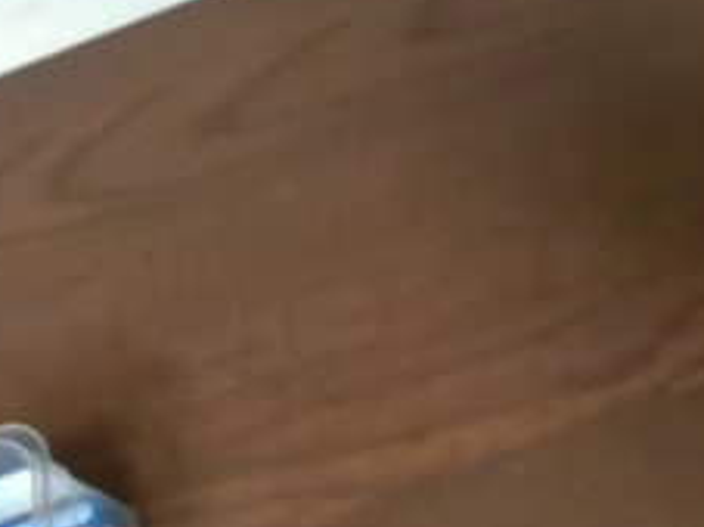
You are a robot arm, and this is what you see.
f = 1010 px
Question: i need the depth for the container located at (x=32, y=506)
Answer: 45.0 cm

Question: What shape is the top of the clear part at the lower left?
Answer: It is rounded, like an arch.

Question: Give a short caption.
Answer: Blurry brown wood-grain surface

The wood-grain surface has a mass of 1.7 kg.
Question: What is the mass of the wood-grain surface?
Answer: The wood-grain surface has a mass of 1.7 kg.

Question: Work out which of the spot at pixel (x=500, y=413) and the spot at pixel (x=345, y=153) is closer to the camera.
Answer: the spot at pixel (x=500, y=413)

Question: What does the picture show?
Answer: A blurry close view of a brown wood-grain surface, with part of a clear and blue plastic-looking object at the lower left and a white area at the upper left.

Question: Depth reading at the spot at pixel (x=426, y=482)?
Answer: 47.7 cm

